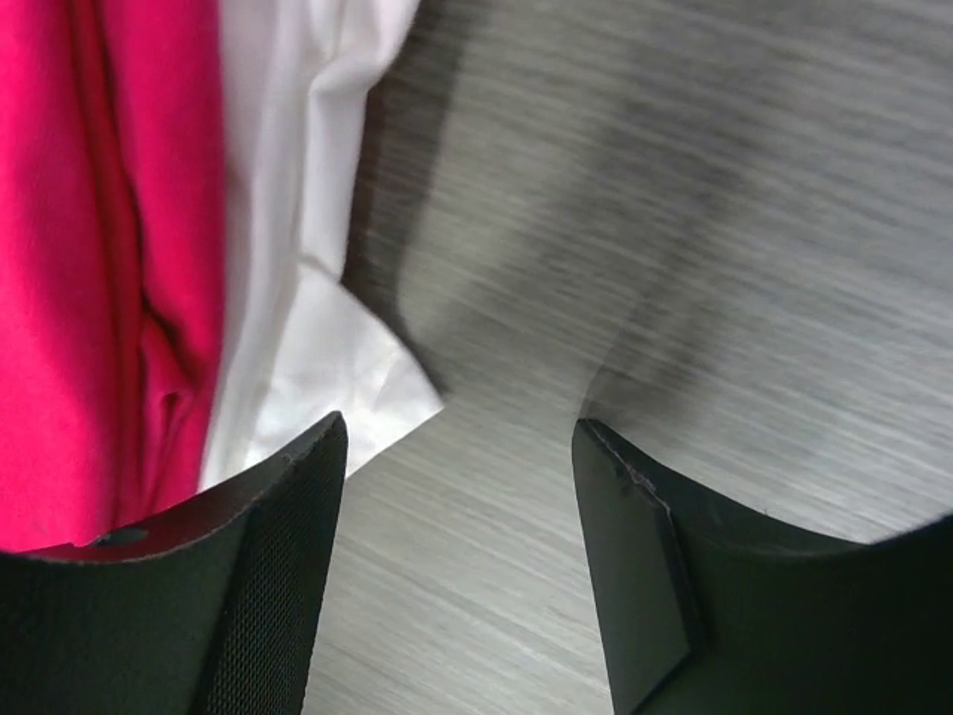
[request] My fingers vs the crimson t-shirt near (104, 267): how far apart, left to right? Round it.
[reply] 6 cm to the left
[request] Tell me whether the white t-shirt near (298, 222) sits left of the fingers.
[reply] yes
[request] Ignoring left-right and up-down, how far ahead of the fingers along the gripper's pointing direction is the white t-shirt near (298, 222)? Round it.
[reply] 2 cm
